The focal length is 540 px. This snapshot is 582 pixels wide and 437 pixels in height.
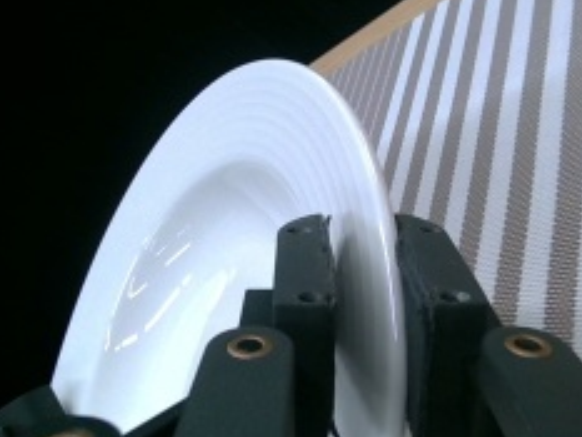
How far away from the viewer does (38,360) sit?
1053mm

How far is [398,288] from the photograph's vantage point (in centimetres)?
8.3

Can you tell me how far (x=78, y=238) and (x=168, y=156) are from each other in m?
0.98

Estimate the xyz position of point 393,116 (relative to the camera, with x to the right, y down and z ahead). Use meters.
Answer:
(0.065, -0.065, 0.345)

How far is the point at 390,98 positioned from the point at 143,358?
23.0cm

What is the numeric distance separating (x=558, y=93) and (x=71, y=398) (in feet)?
0.82

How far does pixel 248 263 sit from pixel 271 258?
13 millimetres

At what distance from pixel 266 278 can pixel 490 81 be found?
17.4 cm

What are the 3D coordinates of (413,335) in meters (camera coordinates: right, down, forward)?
(0.018, 0.017, 0.078)

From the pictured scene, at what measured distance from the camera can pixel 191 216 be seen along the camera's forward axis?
211 millimetres

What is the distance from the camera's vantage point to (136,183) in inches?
9.08

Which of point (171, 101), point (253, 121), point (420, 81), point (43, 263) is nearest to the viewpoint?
point (253, 121)

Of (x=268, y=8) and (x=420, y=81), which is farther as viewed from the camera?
(x=268, y=8)

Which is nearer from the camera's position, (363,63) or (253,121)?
(253,121)

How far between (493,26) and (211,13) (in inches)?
41.53

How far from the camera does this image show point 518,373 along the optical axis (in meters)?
0.06

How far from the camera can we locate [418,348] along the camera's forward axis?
0.250 ft

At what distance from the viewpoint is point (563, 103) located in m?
0.23

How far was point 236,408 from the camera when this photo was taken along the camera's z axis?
59 millimetres

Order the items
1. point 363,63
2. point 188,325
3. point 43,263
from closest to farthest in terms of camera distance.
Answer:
point 188,325 → point 363,63 → point 43,263

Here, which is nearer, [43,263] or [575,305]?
[575,305]

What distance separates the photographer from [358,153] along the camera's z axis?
0.10m

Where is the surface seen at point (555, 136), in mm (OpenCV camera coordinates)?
(113, -35, 227)
